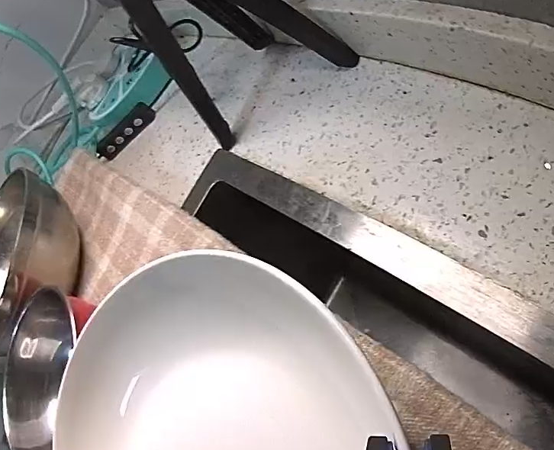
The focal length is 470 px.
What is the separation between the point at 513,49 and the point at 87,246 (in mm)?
327

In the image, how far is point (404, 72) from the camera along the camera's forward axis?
0.27 metres

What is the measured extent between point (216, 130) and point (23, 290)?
0.17m

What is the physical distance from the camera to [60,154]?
1.895 ft

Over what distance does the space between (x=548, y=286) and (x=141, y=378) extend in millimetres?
184

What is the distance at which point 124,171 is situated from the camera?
432 mm

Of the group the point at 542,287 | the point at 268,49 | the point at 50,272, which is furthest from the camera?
the point at 268,49

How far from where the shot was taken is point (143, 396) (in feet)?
0.65

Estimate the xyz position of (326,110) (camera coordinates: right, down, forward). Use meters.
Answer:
(0.029, -0.075, 0.300)

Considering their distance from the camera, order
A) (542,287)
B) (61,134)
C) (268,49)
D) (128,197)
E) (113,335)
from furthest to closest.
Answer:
1. (61,134)
2. (268,49)
3. (128,197)
4. (113,335)
5. (542,287)

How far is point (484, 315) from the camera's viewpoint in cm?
18.5

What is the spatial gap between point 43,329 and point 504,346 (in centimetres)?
27.2

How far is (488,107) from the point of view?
0.23 meters

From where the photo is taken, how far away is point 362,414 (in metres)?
0.13

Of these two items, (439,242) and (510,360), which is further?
(439,242)

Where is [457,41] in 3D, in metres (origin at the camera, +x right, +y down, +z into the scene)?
(0.083, -0.096, 0.214)

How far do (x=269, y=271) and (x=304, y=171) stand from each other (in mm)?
151

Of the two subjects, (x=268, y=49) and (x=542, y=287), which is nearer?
(x=542, y=287)

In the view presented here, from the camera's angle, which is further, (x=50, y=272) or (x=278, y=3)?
(x=50, y=272)

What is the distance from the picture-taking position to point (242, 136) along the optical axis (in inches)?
13.44

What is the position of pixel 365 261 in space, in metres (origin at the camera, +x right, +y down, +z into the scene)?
(0.045, 0.018, 0.234)

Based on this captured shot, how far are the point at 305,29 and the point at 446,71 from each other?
0.09 meters

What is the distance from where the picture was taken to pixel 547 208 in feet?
0.62
